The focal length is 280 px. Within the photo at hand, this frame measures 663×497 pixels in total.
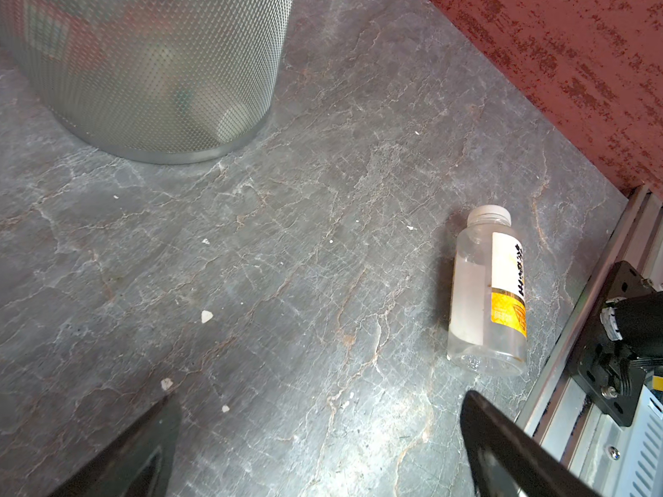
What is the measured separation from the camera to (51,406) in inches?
6.70

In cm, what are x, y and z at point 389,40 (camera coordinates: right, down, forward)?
(8.8, -30.2, 44.2)

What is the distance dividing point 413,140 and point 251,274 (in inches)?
10.40

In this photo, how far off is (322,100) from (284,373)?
290 millimetres

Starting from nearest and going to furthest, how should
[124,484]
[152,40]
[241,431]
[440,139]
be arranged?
[124,484] → [152,40] → [241,431] → [440,139]

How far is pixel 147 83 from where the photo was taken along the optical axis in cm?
18.6

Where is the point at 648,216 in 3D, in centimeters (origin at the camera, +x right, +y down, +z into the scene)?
(49.7, -4.8, 46.6)

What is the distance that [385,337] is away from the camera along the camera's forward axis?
256mm

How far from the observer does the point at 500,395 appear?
0.887 feet

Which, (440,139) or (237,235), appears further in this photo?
(440,139)

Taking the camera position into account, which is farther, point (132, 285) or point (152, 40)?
point (132, 285)

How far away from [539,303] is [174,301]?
37.2 cm

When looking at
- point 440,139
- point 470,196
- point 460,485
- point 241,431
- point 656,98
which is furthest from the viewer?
point 656,98

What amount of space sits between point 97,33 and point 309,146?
19.0 cm

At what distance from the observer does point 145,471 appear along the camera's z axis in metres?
0.077

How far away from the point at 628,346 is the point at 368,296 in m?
0.287

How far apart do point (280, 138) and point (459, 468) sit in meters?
0.326

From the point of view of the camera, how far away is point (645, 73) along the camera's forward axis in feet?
1.444

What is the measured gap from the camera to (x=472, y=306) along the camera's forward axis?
25.0 cm

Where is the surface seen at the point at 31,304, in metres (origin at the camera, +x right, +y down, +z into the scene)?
(-0.204, 0.035, 0.185)

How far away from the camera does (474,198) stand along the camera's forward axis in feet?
1.192

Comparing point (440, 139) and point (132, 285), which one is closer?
point (132, 285)

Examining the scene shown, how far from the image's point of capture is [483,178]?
15.08 inches
